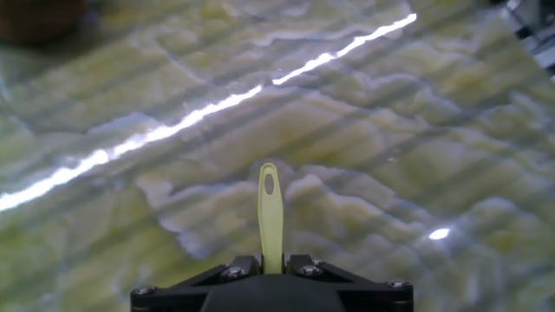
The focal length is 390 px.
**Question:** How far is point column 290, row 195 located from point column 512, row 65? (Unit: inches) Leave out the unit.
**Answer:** 8.5

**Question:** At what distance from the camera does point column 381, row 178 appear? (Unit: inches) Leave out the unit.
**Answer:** 11.8

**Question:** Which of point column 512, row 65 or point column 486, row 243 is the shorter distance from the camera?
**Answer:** point column 486, row 243

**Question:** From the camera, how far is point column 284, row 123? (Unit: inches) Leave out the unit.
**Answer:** 12.4

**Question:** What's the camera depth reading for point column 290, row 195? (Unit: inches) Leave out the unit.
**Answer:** 11.6

